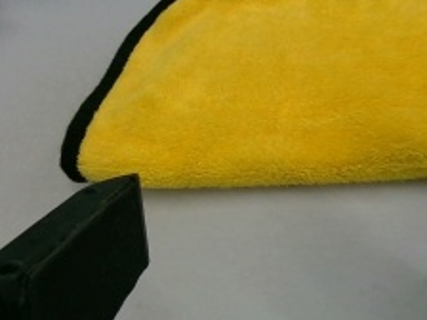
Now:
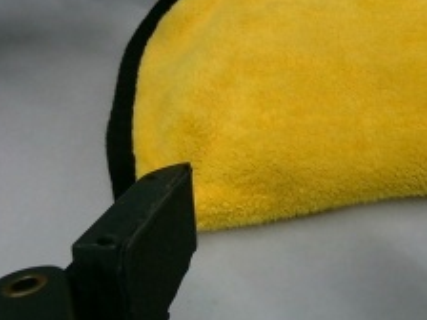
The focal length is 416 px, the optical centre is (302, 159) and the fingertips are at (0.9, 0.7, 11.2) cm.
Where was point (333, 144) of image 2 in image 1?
[249, 127]
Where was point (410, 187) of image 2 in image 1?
[300, 170]
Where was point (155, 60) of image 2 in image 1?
[146, 49]
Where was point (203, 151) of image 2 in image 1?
[152, 118]
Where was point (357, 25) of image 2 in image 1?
[304, 32]
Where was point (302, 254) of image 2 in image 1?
[218, 228]
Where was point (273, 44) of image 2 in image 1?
[234, 45]
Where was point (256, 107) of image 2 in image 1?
[203, 93]
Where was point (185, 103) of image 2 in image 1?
[151, 87]
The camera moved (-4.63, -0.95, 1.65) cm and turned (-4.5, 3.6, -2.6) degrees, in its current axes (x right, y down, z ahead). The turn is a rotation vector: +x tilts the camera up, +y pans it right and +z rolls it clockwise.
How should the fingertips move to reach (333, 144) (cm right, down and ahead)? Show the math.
Match in image 1: (249, 127)
Lens distortion: small
Without the rotation = (249, 127) rotated by (4.5, -3.6, 2.6) degrees = (224, 90)
Parallax in x = 224 - 333 = -109 px
Pixels from centre = 224 - 302 = -78 px
Depth = (focal length * move right - pixels from centre * move ahead) / parallax = (416 * (-4.63) - (-78) * 1.65) / (-109) = (-1926.08 - (-128.7)) / (-109) = -1797.38 / (-109) = 16.5 cm
Right of the camera = (x - centre x) * depth / focal length = (333 - 302) * 16.5 / 416 = 1.2 cm
Down from the camera = (y - centre y) * depth / focal length = (144 - 159) * 16.5 / 416 = -0.6 cm
Offset = (right, down, depth) - fingertips = (1.2, -0.6, 16.5) - (0.9, 0.7, 11.2) = (0.3, -1.3, 5.3) cm
If I closed now, would that point be between the fingertips? no
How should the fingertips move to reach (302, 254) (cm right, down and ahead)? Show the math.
Match in image 1: (218, 228)
Lens distortion: small
Without the rotation = (218, 228) rotated by (4.5, -3.6, 2.6) degrees = (189, 191)
Parallax in x = 189 - 302 = -113 px
Pixels from centre = 189 - 302 = -113 px
Depth = (focal length * move right - pixels from centre * move ahead) / parallax = (416 * (-4.63) - (-113) * 1.65) / (-113) = (-1926.08 - (-186.45)) / (-113) = -1739.63 / (-113) = 15.4 cm
Right of the camera = (x - centre x) * depth / focal length = (302 - 302) * 15.4 / 416 = 0.0 cm
Down from the camera = (y - centre y) * depth / focal length = (254 - 159) * 15.4 / 416 = 3.5 cm
Offset = (right, down, depth) - fingertips = (0.0, 3.5, 15.4) - (0.9, 0.7, 11.2) = (-0.9, 2.8, 4.2) cm
If I closed now, would that point be between the fingertips? no
